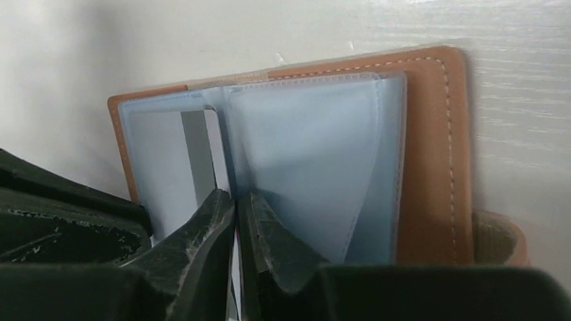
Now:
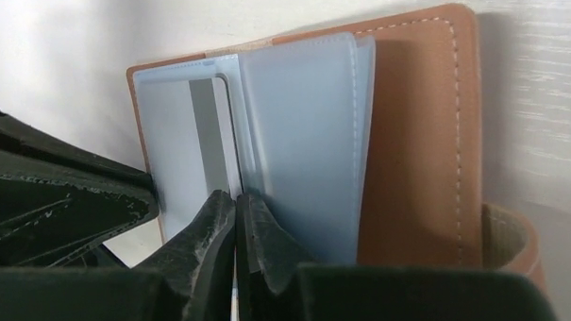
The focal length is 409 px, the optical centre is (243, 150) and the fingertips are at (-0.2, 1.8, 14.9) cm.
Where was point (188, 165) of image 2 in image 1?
[180, 193]
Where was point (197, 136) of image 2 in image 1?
[189, 163]
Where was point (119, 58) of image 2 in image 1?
[99, 90]
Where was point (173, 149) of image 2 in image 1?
[163, 178]
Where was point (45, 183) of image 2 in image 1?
[33, 216]
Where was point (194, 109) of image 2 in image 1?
[186, 138]
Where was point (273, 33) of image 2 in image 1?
[261, 67]
